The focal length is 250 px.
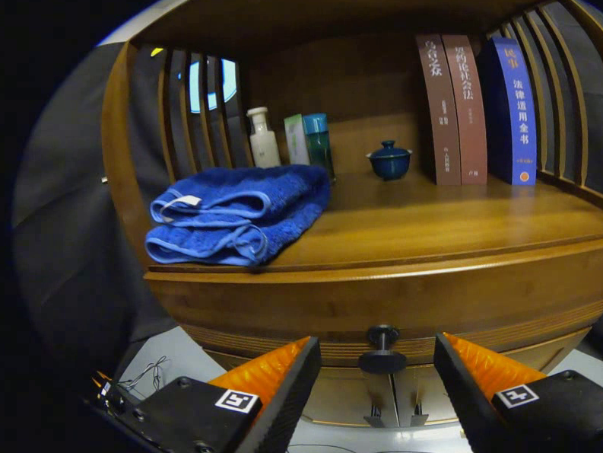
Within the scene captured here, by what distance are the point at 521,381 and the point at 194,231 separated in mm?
262

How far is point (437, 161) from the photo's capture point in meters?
0.286

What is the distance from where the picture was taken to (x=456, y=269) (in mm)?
134

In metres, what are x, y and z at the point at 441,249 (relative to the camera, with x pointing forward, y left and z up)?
(0.154, -0.097, -0.018)

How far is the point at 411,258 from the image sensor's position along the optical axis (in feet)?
0.507

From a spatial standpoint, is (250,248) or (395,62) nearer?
(250,248)

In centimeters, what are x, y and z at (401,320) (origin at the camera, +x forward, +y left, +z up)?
(16.3, -7.2, -8.2)

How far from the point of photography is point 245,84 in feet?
1.528

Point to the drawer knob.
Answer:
[382,349]

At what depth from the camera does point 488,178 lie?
288 mm

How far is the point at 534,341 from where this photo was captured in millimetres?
137

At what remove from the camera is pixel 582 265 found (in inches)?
3.65

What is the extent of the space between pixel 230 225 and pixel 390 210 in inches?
6.33

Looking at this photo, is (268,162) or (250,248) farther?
(268,162)

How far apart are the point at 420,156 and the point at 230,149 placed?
1.198ft

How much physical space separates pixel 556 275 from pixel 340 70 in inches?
20.26

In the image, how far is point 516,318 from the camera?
0.132m

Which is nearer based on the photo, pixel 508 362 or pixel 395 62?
pixel 508 362
